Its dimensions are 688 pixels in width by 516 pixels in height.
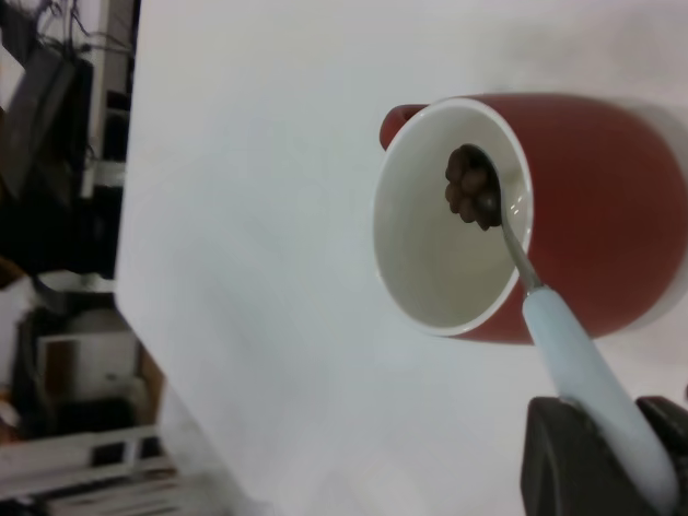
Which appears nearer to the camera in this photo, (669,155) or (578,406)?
(578,406)

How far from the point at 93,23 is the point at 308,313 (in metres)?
0.911

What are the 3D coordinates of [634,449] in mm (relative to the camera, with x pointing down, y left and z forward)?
(32, -48, 110)

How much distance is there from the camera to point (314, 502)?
0.455 m

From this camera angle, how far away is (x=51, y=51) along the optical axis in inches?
50.35

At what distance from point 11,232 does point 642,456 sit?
214.4 centimetres

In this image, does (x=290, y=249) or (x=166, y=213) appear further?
(x=166, y=213)

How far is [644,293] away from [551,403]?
140mm

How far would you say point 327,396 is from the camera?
0.440m

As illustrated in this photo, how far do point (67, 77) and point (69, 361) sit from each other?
1.916 meters

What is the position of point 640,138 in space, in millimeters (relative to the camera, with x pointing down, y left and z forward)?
(-42, -104, 236)

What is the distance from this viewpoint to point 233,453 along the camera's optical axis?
1.823ft

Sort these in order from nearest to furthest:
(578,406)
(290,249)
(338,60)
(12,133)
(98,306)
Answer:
(578,406), (338,60), (290,249), (12,133), (98,306)

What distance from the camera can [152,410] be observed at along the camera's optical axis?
9.373 feet

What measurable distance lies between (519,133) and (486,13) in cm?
14.6

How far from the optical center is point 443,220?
256 millimetres

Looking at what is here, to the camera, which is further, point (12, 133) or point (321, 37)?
point (12, 133)

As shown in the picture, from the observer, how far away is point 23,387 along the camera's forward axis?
283.7 cm

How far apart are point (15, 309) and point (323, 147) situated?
2.824 m

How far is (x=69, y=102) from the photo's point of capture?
3.760 feet

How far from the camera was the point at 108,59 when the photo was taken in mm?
1135

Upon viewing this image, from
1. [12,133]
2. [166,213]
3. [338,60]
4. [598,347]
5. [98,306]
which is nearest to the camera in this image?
[598,347]

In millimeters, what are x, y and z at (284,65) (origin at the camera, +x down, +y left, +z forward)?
(-138, 42, 478)
